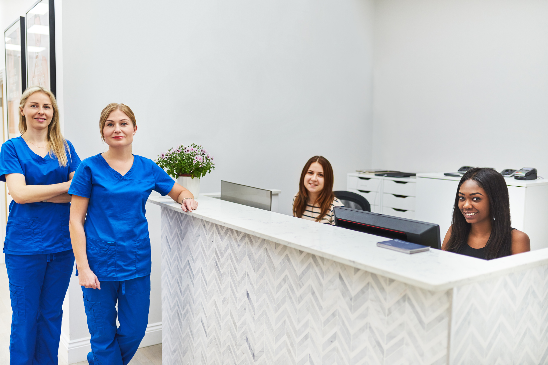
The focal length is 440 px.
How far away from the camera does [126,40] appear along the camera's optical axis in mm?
2768

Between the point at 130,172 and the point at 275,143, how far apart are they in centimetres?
180

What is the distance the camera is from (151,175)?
2.03 metres

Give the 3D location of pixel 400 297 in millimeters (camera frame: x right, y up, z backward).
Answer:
(343, -314, -1204)

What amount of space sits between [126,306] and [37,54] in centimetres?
184

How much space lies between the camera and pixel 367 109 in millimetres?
4355

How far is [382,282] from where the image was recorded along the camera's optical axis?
1.25 meters

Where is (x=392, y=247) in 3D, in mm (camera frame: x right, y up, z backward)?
(351, -192, -1311)

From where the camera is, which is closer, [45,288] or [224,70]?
[45,288]

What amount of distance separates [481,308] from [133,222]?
4.60 ft

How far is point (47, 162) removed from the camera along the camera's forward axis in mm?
2127

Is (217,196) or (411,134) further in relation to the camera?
(411,134)

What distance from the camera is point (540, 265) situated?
1.27 meters

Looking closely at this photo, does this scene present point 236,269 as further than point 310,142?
No

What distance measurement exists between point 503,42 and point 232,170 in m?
2.37

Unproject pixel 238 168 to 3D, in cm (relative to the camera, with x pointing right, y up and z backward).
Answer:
(-27, 11, -338)

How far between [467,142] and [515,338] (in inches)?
111

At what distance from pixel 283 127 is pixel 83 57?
1605 mm

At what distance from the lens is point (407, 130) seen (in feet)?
13.9

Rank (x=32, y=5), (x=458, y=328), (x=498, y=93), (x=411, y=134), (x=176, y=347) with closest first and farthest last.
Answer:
(x=458, y=328) → (x=176, y=347) → (x=32, y=5) → (x=498, y=93) → (x=411, y=134)

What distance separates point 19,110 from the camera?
224 cm

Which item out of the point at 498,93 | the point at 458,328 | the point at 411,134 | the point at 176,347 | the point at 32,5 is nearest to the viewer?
the point at 458,328

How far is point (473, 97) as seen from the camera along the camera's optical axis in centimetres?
373
